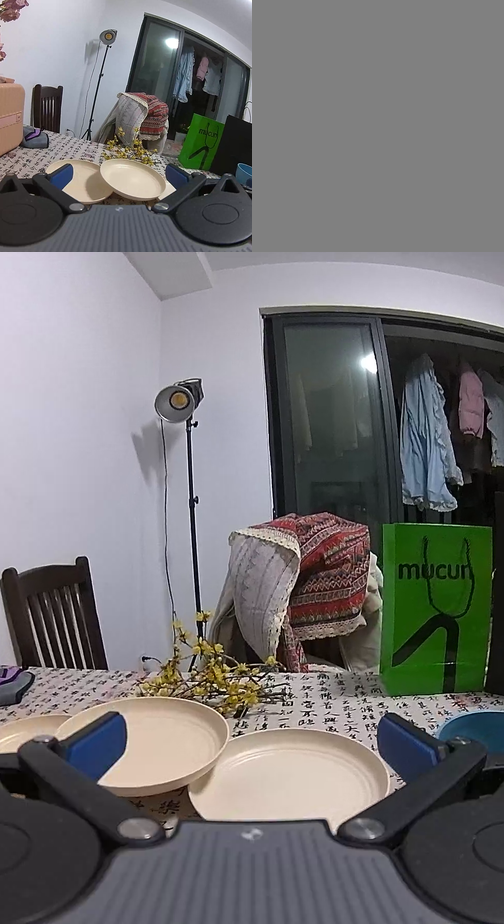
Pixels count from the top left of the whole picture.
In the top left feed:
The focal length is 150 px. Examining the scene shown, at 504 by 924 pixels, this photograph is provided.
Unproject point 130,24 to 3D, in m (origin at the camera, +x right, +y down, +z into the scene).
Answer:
(0.082, -1.515, 1.785)

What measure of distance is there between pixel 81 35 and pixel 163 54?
1325mm

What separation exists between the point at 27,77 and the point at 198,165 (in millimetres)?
1059

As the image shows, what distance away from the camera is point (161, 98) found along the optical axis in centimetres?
219.6

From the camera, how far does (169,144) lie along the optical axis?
3556mm

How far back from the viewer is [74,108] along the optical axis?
5.811 feet

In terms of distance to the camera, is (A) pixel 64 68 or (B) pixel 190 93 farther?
(B) pixel 190 93

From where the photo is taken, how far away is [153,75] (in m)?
2.118

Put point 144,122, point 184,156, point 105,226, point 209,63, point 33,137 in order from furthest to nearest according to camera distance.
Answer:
point 209,63 > point 144,122 > point 184,156 > point 33,137 > point 105,226

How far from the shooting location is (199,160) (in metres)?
0.687

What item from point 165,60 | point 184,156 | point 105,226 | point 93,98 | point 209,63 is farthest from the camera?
point 209,63

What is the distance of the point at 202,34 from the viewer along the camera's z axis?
1870 millimetres

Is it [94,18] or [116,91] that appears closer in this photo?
[94,18]

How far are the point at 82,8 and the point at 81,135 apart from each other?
1591mm

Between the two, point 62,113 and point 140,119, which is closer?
point 140,119

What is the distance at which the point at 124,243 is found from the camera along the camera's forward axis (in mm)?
38

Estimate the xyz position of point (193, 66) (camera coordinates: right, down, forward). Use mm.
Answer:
(1383, -1212, 2577)

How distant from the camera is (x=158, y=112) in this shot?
1.234 metres

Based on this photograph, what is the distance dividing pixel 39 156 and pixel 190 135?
0.709 m

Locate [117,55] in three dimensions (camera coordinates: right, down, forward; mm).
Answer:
(-107, -983, 1854)

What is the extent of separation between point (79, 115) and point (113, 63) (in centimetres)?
86.5

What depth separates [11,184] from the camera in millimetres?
69

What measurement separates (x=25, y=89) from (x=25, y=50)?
0.220m
